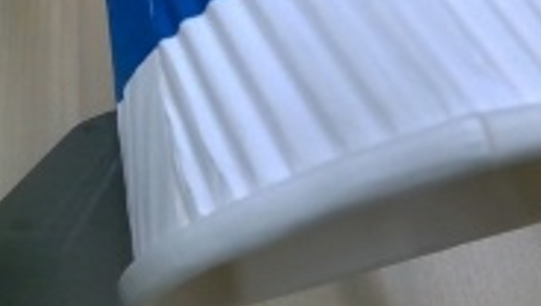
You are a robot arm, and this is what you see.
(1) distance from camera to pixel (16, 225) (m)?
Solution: Depth: 0.066m.
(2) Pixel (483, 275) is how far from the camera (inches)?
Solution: Roughly 6.4in from the viewpoint.
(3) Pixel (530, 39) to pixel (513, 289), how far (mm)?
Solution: Approximately 124mm.
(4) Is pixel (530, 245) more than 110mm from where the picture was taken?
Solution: yes
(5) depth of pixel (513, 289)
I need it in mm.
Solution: 160mm or so.
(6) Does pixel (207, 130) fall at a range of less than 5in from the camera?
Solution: yes
